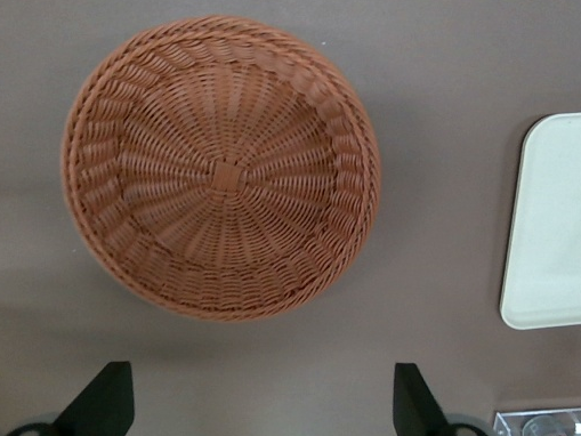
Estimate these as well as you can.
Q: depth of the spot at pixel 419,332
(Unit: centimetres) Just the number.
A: 54.9
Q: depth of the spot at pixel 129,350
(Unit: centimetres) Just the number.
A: 54.0
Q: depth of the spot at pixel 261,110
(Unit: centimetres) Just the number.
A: 42.4
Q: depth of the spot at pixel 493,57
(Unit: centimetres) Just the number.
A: 43.3
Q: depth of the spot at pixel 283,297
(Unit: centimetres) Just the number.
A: 46.5
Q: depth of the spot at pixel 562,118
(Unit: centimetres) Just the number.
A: 45.4
